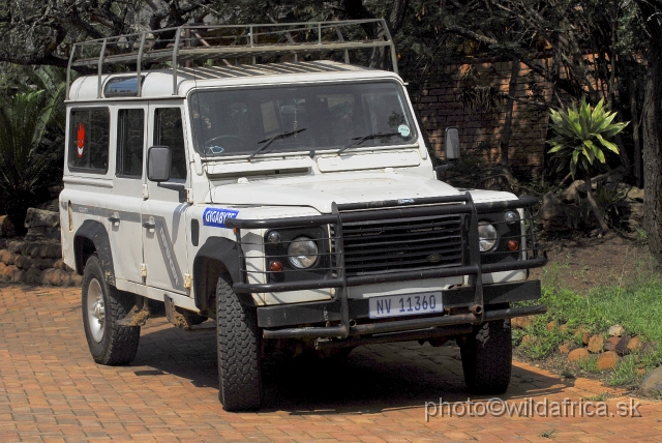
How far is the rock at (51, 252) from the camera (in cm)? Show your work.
Edges: (39, 252), (61, 252)
Real size ≈ 30.4 cm
Size in pixels = 61 - 39 = 22 px
Focal length ≈ 1010 px
Depth = focal length × real size / size in pixels = 1010 × 30.4 / 22 = 1395.6 cm
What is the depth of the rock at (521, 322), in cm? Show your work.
Edges: (511, 323), (533, 321)
Real size ≈ 18.7 cm
Size in pixels = √((533 - 511)² + (323 - 321)²) = 22 px
Depth = focal length × real size / size in pixels = 1010 × 18.7 / 22 = 858.5 cm
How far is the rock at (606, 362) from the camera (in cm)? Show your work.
Edges: (596, 361), (619, 360)
Real size ≈ 17.0 cm
Size in pixels = √((619 - 596)² + (361 - 360)²) = 23 px
Depth = focal length × real size / size in pixels = 1010 × 17.0 / 23 = 746.5 cm
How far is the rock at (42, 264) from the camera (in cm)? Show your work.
Edges: (31, 263), (53, 264)
Real size ≈ 30.7 cm
Size in pixels = √((53 - 31)² + (264 - 263)²) = 22 px
Depth = focal length × real size / size in pixels = 1010 × 30.7 / 22 = 1409.4 cm
